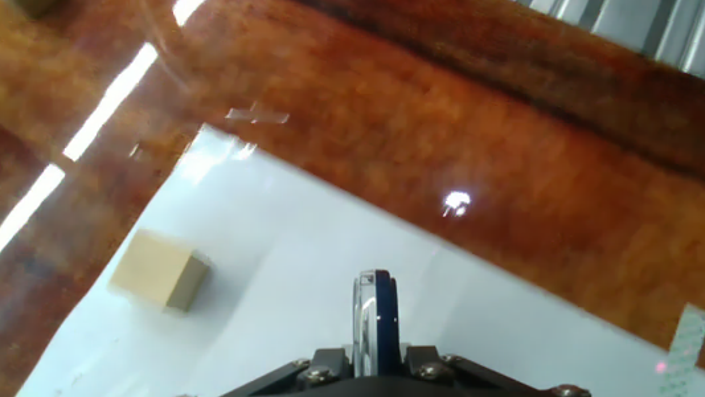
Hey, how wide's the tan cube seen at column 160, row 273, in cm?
3.8cm

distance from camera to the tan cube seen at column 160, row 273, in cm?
28.0cm

